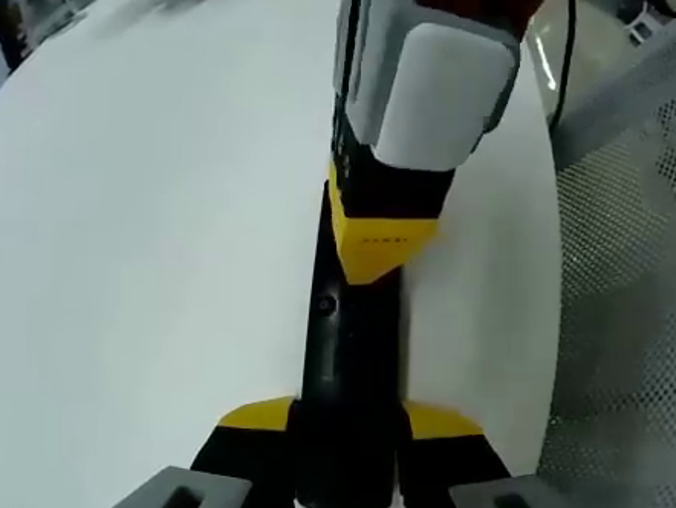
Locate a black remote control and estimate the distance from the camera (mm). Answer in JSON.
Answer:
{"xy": [344, 367], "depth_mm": 120}

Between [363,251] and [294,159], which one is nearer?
[363,251]

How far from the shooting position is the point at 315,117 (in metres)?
0.194

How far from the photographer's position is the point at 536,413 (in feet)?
0.376

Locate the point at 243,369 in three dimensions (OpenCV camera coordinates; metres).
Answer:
(-0.042, 0.052, 0.134)

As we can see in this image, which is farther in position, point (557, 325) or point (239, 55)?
point (239, 55)

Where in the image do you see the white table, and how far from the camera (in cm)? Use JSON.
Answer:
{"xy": [107, 245], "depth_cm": 16.4}

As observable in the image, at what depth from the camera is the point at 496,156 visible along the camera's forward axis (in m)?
0.174

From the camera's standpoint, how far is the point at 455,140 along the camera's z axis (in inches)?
2.20

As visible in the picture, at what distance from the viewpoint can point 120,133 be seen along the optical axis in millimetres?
207

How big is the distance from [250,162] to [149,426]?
155 mm

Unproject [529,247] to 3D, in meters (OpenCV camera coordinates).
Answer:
(0.100, -0.003, 0.148)

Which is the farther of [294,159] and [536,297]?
[294,159]

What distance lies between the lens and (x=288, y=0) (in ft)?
0.958

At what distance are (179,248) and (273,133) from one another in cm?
9.0

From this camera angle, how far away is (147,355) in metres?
0.137

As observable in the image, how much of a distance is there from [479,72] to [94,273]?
211 millimetres

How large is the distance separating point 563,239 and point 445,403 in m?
0.115

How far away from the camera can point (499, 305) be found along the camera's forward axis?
13.8 cm
